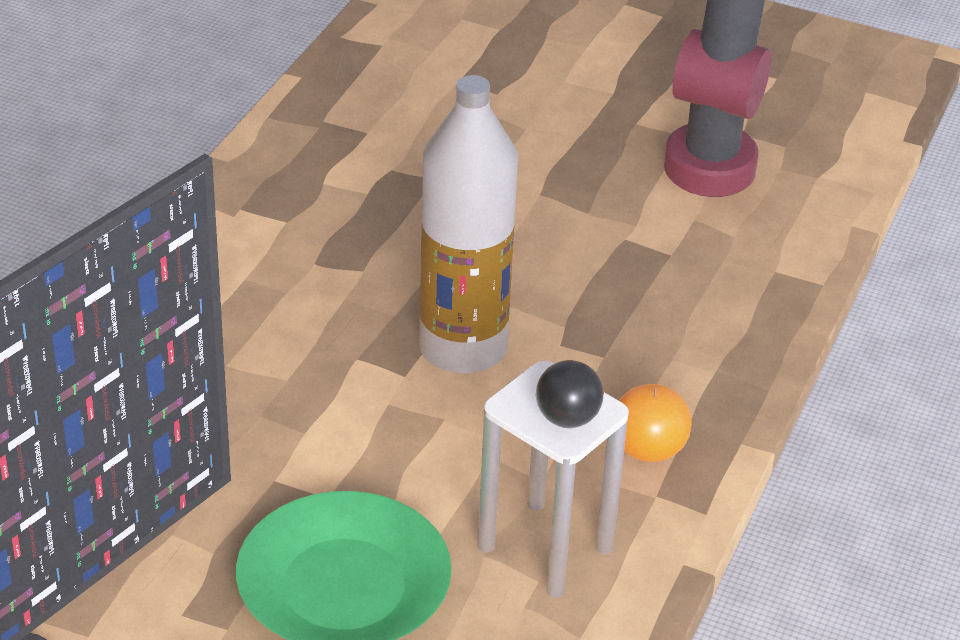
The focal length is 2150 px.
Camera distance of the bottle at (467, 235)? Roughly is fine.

~2.0 metres

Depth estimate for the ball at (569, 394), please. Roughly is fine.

~1.8 metres

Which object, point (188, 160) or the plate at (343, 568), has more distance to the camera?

point (188, 160)

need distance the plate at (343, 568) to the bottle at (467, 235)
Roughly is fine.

~0.3 metres

